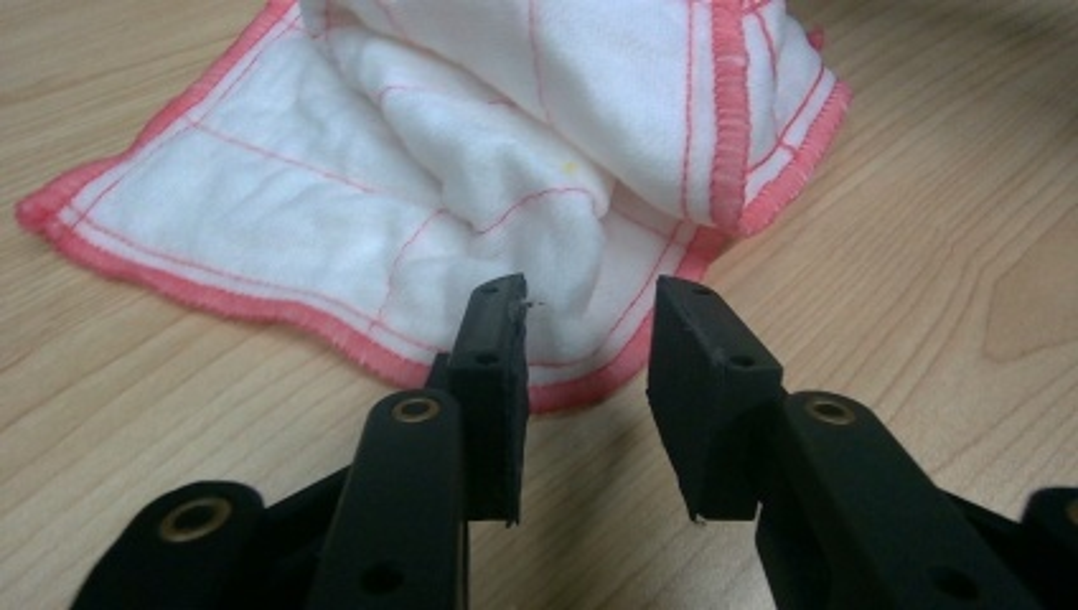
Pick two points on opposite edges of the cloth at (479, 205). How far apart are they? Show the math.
Real size ≈ 18.3 cm
Edges: (21, 205), (784, 205)
Size in pixels = 784 − 21 = 763 px
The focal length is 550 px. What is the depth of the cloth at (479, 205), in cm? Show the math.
Depth = focal length × real size / size in pixels = 550 × 18.3 / 763 = 13.2 cm
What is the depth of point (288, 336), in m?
0.125
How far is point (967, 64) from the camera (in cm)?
18.1
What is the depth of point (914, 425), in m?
0.117
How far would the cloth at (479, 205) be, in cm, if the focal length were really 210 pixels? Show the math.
Depth = focal length × real size / size in pixels = 210 × 18.3 / 763 = 5.0 cm
